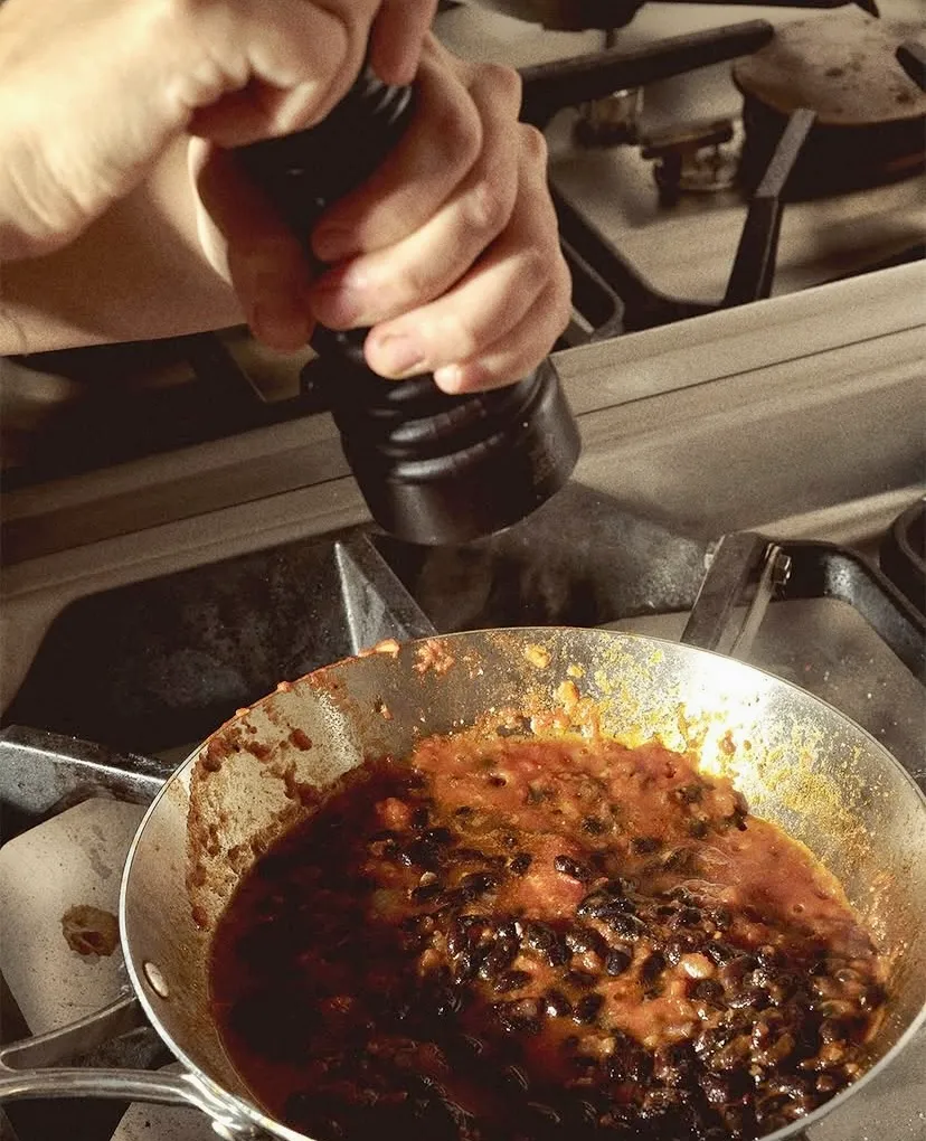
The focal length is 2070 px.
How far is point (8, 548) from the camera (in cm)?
79.4
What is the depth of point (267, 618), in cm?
79.6
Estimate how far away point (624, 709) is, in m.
0.711
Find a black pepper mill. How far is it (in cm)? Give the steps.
Position in the image: (413, 417)
Opposite edges: (310, 130), (488, 530)
Span in pixels = √((488 - 310)² + (530 - 130)²) = 438 px
Actual span ≈ 12.5 cm
Depth = focal length × actual span / span in pixels = 2070 × 12.5 / 438 = 59.1 cm
